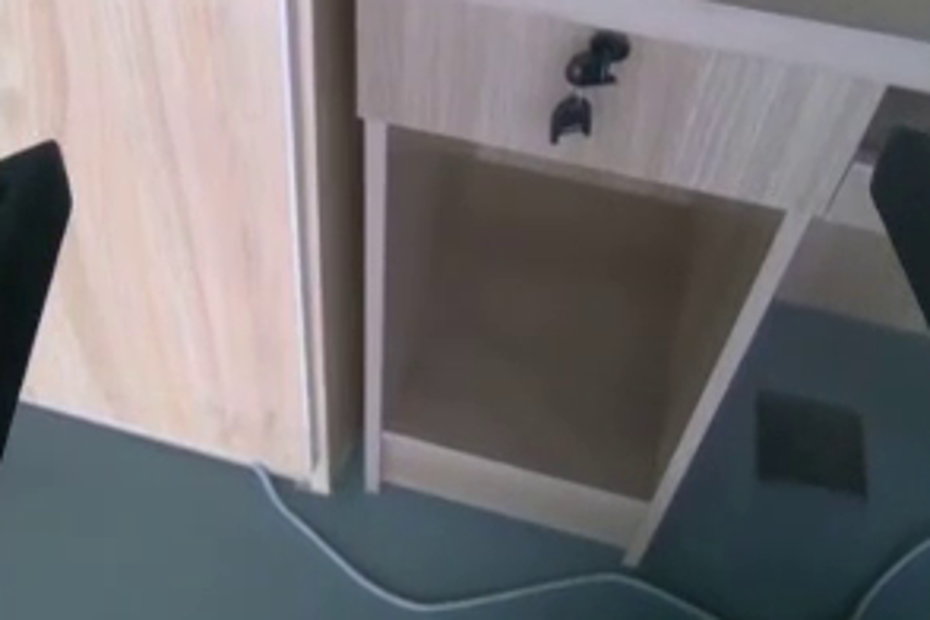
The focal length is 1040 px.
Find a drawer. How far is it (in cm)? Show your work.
Pixel: (738, 128)
Opposite edges: (358, 50), (855, 150)
Size in the image = √((855 − 358)² + (150 − 50)²) = 507 px
Real size ≈ 28.3 cm
Depth = focal length × real size ÷ size in the image = 1040 × 28.3 ÷ 507 = 58.1 cm
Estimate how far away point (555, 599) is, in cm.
100.1
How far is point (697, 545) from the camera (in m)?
1.026
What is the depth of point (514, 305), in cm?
106.7
